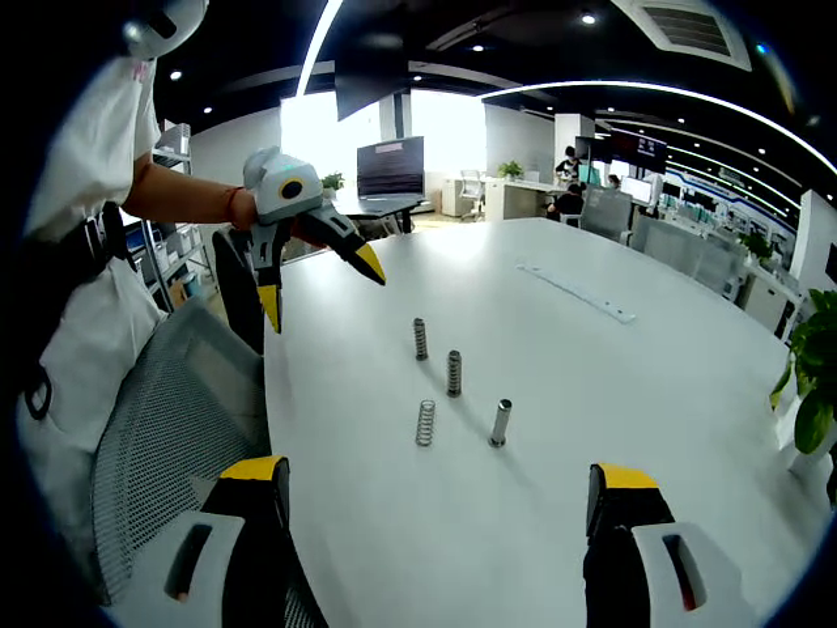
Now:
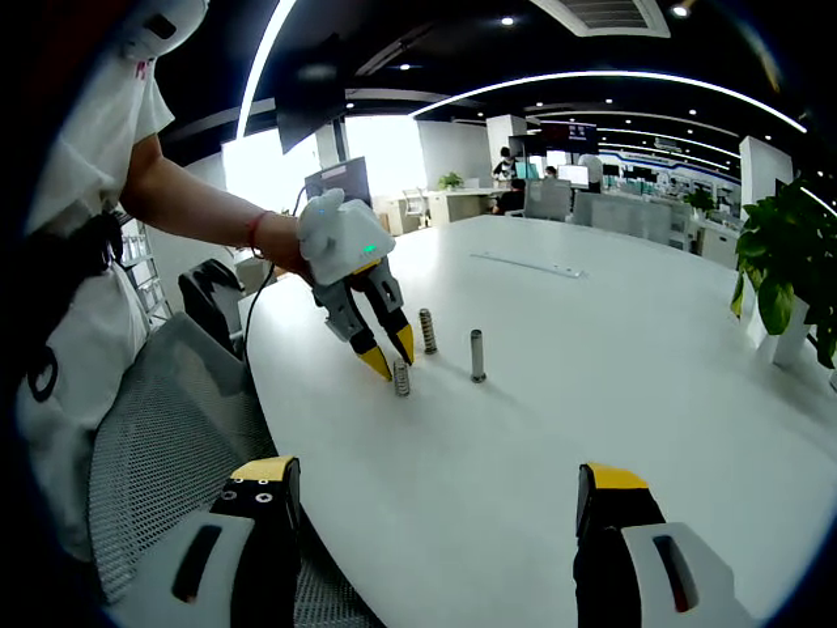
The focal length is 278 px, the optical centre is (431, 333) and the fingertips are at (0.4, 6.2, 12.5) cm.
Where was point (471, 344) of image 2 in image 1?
[497, 413]
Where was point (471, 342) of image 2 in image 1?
[498, 411]
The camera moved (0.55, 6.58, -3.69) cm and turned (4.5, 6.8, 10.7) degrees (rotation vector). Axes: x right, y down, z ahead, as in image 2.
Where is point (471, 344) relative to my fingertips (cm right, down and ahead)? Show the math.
In image 1: (497, 413)
Lens distortion: small
Corrected for the turn = (497, 413) rotated by (-4.5, -6.8, -10.7) degrees = (480, 424)
Parallax in y = 424 − 344 = 80 px
Pixels from centre = 424 − 333 = 91 px
Depth = (focal length × move down − pixels from centre × move ahead) / parallax = (278 × 6.58 − 91 × (-3.69)) / 80 = (1829.24 − (-335.79)) / 80 = 2165.03 / 80 = 27.1 cm
Right of the camera = (x − centre x) × depth / focal length = (471 − 431) × 27.1 / 278 = 3.9 cm
Down from the camera = (y − centre y) × depth / focal length = (344 − 333) × 27.1 / 278 = 1.1 cm
Offset = (right, down, depth) − fingertips = (3.9, 1.1, 27.1) − (0.4, 6.2, 12.5) = (3.5, -5.1, 14.6) cm
Between the fingers? no
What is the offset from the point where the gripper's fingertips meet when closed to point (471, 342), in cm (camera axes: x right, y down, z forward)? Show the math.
In image 1: (498, 411)
Lens distortion: small
Corrected for the turn = (498, 411) rotated by (-4.5, -6.8, -10.7) degrees = (480, 422)
Parallax in y = 422 − 342 = 80 px
Pixels from centre = 422 − 333 = 89 px
Depth = (focal length × move down − pixels from centre × move ahead) / parallax = (278 × 6.58 − 89 × (-3.69)) / 80 = (1829.24 − (-328.41)) / 80 = 2157.65 / 80 = 27.0 cm
Right of the camera = (x − centre x) × depth / focal length = (471 − 431) × 27.0 / 278 = 3.9 cm
Down from the camera = (y − centre y) × depth / focal length = (342 − 333) × 27.0 / 278 = 0.9 cm
Offset = (right, down, depth) − fingertips = (3.9, 0.9, 27.0) − (0.4, 6.2, 12.5) = (3.5, -5.3, 14.5) cm
Between the fingers? no
